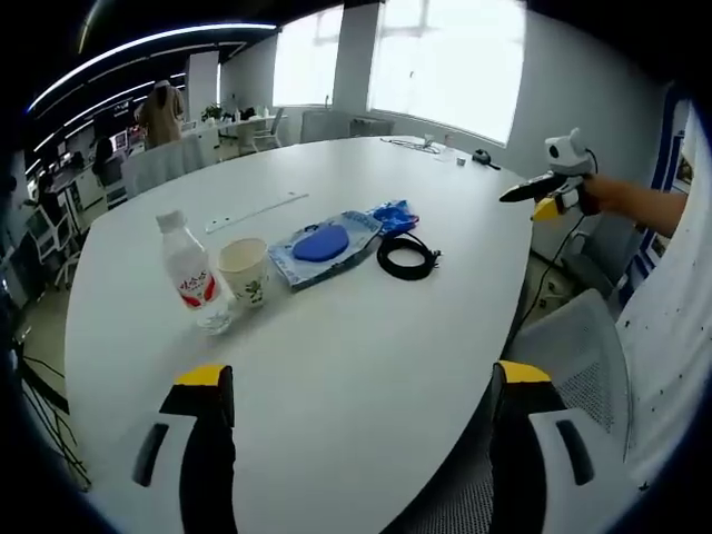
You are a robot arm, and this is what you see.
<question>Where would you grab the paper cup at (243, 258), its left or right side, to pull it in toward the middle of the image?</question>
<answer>Right.</answer>
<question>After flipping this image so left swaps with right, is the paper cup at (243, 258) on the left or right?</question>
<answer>Right.</answer>
